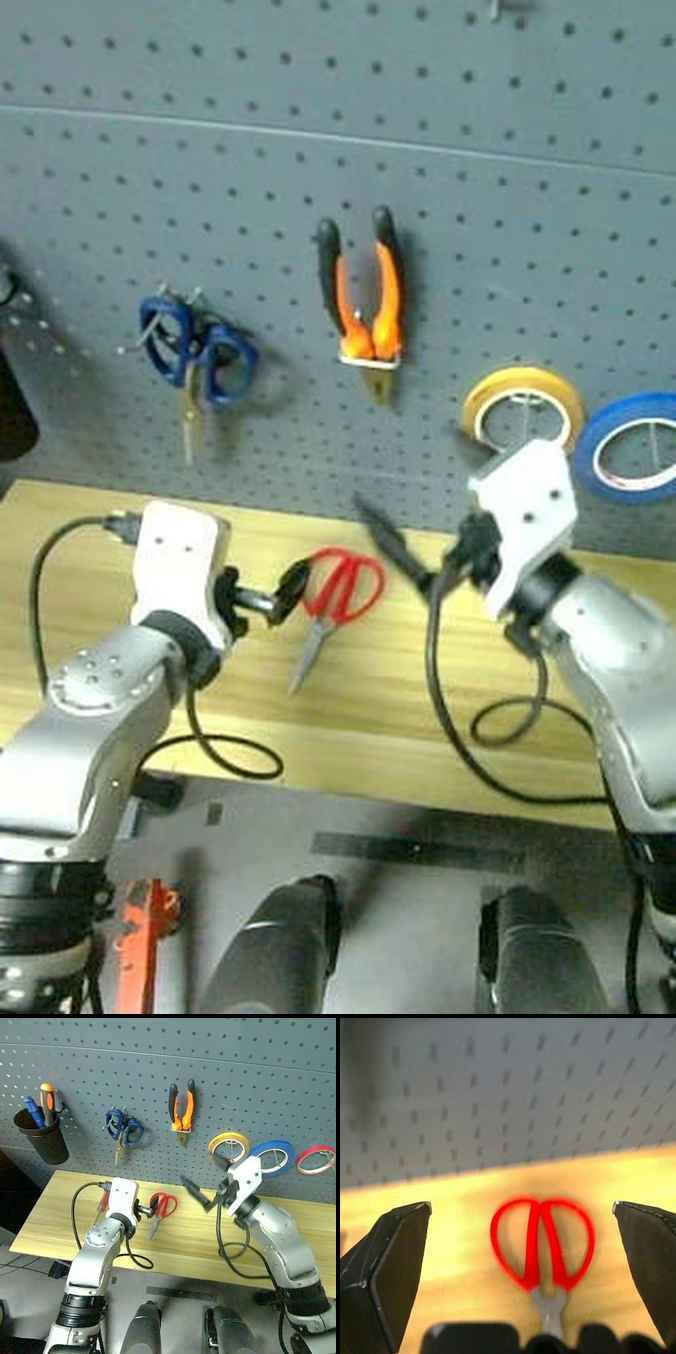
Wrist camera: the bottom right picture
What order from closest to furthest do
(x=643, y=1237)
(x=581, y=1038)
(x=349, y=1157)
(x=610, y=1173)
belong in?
(x=643, y=1237) → (x=581, y=1038) → (x=349, y=1157) → (x=610, y=1173)

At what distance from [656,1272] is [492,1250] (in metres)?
0.16

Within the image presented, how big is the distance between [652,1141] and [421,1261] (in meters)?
0.29

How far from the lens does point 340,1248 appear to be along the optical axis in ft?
0.77

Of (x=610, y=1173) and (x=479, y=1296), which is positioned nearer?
(x=479, y=1296)

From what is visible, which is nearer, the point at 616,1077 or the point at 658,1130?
the point at 616,1077

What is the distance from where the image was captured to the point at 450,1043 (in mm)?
175

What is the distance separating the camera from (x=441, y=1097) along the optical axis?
0.20 m

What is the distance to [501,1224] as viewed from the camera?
0.25m

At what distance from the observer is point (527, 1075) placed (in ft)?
0.67

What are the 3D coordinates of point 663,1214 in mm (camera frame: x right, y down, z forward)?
(45, 9, 81)

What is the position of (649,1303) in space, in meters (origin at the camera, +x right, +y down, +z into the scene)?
(0.043, 0.036, 0.084)

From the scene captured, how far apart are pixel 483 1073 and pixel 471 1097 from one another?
21 mm

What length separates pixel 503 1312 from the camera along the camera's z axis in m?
0.20

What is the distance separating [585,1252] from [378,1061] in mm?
206

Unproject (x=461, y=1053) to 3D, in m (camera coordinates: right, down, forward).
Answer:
(-0.031, -0.088, 0.182)

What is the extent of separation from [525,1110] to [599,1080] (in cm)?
6.2

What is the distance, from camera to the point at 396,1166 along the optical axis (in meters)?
0.25

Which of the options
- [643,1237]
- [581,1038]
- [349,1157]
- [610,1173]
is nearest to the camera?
[643,1237]

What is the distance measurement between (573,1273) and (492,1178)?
0.12 meters

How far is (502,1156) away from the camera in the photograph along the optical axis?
26.9cm

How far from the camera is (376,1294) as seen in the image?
0.06 m
